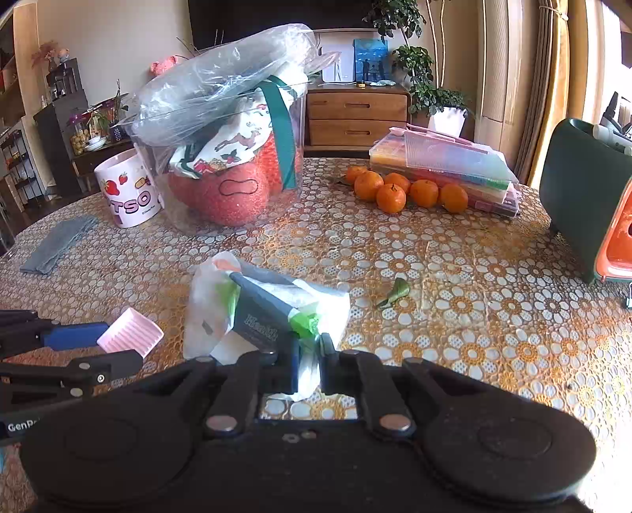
Input: Q: distance between the white plastic bag seen at (221, 308) and the dark grey box seen at (265, 316)? Use a full sentence.
Output: The distance of the white plastic bag seen at (221, 308) from the dark grey box seen at (265, 316) is about 1.2 inches.
Input: Q: distance between pixel (273, 290) and pixel (107, 298)? Use a full sentence.
Output: The distance of pixel (273, 290) from pixel (107, 298) is about 8.2 inches.
Input: Q: distance between pixel (113, 68) and pixel (86, 354)? Use a full sentence.
Output: The distance of pixel (113, 68) from pixel (86, 354) is about 96.4 inches.
